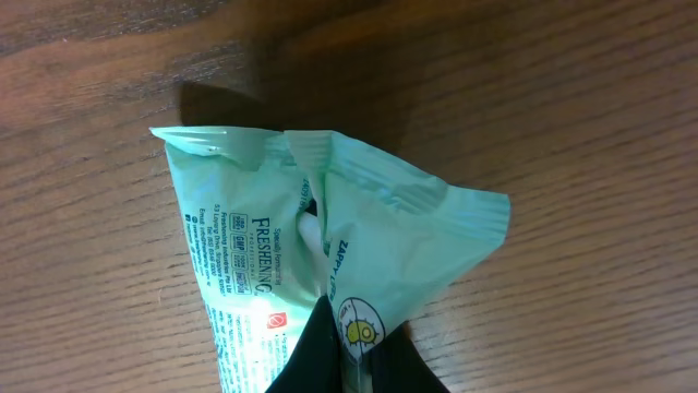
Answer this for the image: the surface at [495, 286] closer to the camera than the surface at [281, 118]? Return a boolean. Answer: False
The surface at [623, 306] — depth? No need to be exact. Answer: 119 millimetres
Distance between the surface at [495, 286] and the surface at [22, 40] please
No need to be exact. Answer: 143 millimetres
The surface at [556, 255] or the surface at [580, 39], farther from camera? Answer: The surface at [556, 255]
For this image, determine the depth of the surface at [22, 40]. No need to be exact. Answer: 81 millimetres
